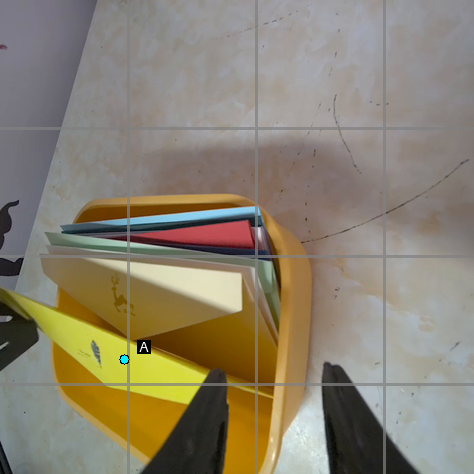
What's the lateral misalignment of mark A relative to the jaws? Left 9.2 cm
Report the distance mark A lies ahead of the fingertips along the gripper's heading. 4.9 cm
